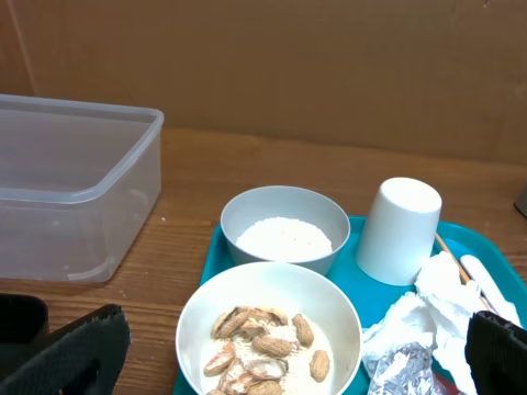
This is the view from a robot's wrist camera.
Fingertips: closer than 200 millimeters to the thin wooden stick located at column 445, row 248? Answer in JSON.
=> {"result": false}
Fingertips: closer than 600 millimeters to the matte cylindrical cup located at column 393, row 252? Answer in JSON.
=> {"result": true}
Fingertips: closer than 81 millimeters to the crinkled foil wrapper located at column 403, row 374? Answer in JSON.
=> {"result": false}
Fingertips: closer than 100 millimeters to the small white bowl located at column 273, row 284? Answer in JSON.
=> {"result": false}
